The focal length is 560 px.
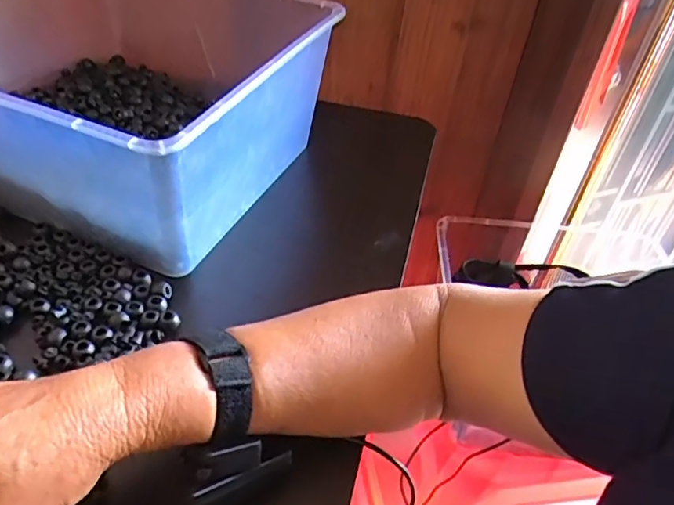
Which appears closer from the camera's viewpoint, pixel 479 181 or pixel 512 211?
pixel 479 181

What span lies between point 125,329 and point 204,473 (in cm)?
15.2

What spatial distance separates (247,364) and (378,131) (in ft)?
1.546

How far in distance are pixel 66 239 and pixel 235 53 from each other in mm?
293

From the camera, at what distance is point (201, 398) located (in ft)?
0.928

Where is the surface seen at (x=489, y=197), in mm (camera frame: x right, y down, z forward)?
(325, -116, 1218)

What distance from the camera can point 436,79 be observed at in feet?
2.830

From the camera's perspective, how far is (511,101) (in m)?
0.963

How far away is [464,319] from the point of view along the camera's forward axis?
33.9 centimetres

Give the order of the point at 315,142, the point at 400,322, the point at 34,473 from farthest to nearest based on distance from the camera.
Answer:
the point at 315,142 > the point at 400,322 > the point at 34,473

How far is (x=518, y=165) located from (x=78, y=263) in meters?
0.922

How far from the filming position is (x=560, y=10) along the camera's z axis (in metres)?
0.696

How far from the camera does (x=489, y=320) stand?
322mm

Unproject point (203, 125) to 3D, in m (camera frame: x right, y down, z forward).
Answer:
(-0.090, -0.085, 0.376)

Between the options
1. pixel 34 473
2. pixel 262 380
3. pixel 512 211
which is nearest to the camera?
pixel 34 473

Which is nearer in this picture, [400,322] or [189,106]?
[400,322]

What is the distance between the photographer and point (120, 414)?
10.33 inches

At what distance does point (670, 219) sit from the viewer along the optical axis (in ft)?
3.045

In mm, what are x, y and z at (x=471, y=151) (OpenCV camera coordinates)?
(251, -189, 1070)

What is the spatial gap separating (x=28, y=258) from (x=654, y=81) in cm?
71.8

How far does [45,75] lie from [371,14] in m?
0.390

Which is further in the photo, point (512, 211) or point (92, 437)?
point (512, 211)

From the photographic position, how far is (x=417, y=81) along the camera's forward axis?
86.2 centimetres
